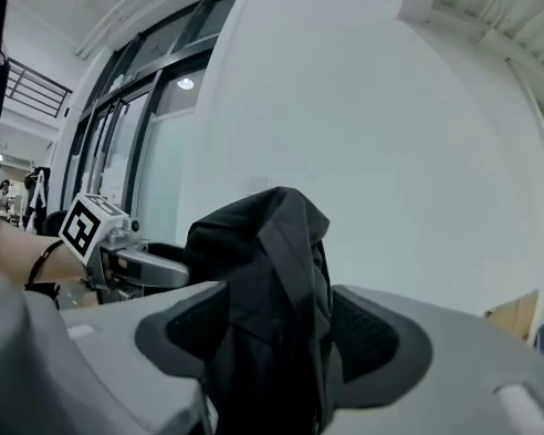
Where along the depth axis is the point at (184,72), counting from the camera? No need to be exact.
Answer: Roughly 117 centimetres.
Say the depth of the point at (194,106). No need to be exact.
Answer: That's 111 centimetres.
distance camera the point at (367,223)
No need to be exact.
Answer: 52 centimetres.
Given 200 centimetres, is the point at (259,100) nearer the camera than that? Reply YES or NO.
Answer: YES
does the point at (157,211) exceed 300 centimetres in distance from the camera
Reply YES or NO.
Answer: NO
